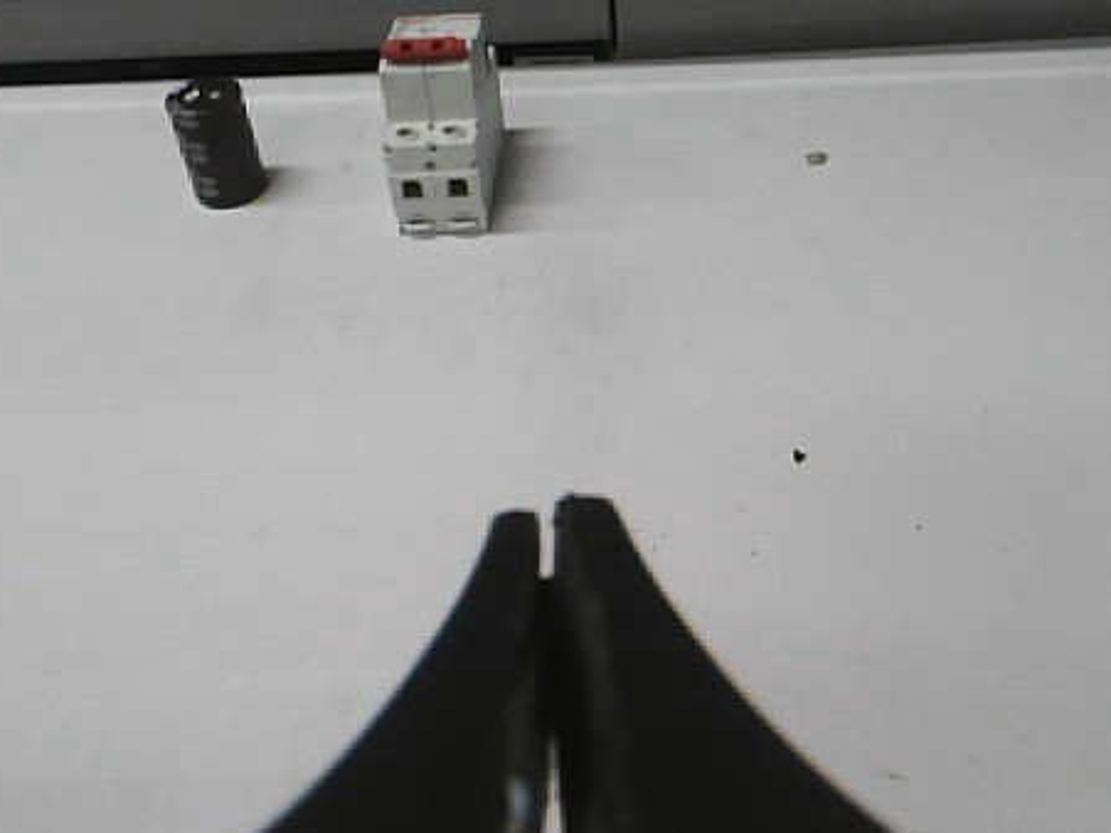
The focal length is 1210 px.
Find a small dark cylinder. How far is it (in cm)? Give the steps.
Pixel: (205, 112)
Edges: (197, 79), (239, 205)
Apparent size = sqrt((239 - 197)^2 + (205 - 79)^2) = 133 px
Physical size: about 5.3 cm
Distance = focal length * physical size / apparent size = 1210 * 5.3 / 133 = 48.2 cm
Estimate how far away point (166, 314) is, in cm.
44.8
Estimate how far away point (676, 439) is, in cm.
37.6
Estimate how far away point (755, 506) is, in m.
0.353
